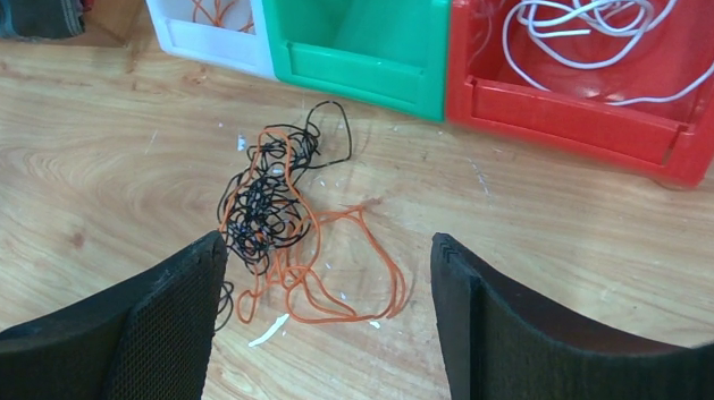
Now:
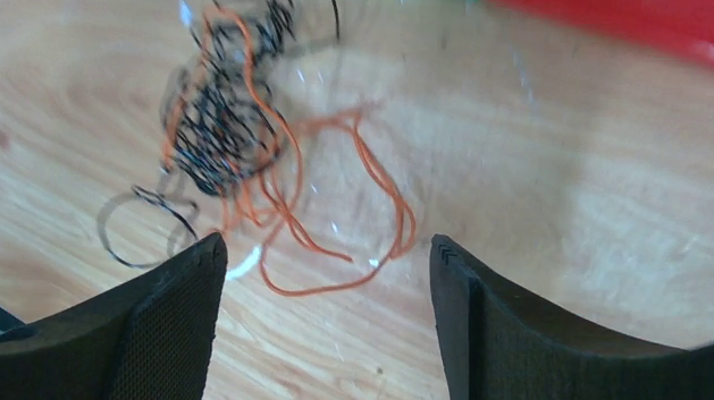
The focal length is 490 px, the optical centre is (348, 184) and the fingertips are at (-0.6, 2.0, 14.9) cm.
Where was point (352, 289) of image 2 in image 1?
[355, 347]
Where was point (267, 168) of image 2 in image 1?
[293, 244]
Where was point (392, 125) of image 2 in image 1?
[388, 215]
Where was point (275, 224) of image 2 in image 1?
[295, 292]
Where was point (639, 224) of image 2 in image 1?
[571, 278]
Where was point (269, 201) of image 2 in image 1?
[292, 274]
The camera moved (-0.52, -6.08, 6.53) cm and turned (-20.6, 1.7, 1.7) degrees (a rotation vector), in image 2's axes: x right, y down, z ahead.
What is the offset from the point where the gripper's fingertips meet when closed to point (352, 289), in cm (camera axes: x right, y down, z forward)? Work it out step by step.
Same point in image 1: (355, 347)
Lens distortion: small
Corrected for the turn = (355, 347) rotated by (20.6, -1.7, -1.7) degrees = (342, 165)
Disparity in y = 165 − 289 = -124 px
Pixels from centre = 165 − 184 = -19 px
Depth = (focal length × move down − pixels from centre × move ahead) / disparity = (490 × (-6.08) − (-19) × 6.53) / (-124) = (-2979.2 − (-124.07)) / (-124) = -2855.13 / (-124) = 23.0 cm
Right of the camera = (x − centre x) × depth / focal length = (352 − 348) × 23.0 / 490 = 0.2 cm
Down from the camera = (y − centre y) × depth / focal length = (289 − 184) × 23.0 / 490 = 4.9 cm
Offset = (right, down, depth) − fingertips = (0.2, 4.9, 23.0) − (-0.6, 2.0, 14.9) = (0.8, 2.9, 8.1) cm
Would closing now pinch that exact spot? no
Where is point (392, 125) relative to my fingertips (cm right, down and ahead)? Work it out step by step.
Same point in image 1: (388, 215)
Lens distortion: small
Corrected for the turn = (388, 215) rotated by (20.6, -1.7, -1.7) degrees = (373, 33)
Disparity in y = 33 − 125 = -92 px
Pixels from centre = 33 − 184 = -151 px
Depth = (focal length × move down − pixels from centre × move ahead) / disparity = (490 × (-6.08) − (-151) × 6.53) / (-92) = (-2979.2 − (-986.03)) / (-92) = -1993.17 / (-92) = 21.7 cm
Right of the camera = (x − centre x) × depth / focal length = (392 − 348) × 21.7 / 490 = 1.9 cm
Down from the camera = (y − centre y) × depth / focal length = (125 − 184) × 21.7 / 490 = -2.6 cm
Offset = (right, down, depth) − fingertips = (1.9, -2.6, 21.7) − (-0.6, 2.0, 14.9) = (2.5, -4.6, 6.8) cm
Would closing now pinch that exact spot? no
